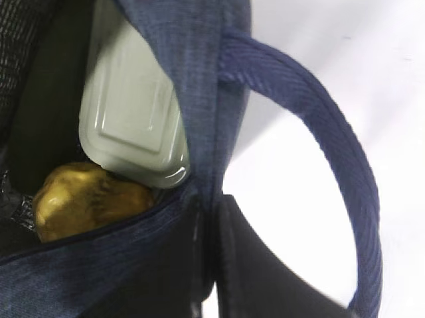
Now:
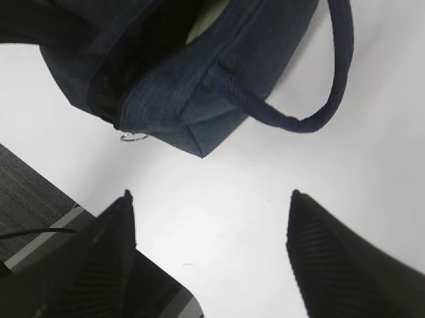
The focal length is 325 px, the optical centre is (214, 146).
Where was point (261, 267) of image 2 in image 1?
out of view
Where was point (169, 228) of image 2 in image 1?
out of view
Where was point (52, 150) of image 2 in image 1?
out of view
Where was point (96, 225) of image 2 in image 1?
on the gripper
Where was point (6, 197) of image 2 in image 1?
out of view
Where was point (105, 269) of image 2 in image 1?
on the gripper
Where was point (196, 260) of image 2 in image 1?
out of view
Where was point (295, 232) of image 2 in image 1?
on the gripper
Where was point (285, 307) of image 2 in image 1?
out of view
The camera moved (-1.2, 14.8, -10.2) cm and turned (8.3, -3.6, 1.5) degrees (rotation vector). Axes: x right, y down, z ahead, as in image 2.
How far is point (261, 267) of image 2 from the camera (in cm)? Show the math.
In image 1: out of view, so can't triangulate
Estimated depth ≈ 37.2 cm
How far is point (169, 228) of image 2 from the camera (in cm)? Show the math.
In image 1: out of view, so can't triangulate
Estimated depth ≈ 39.1 cm
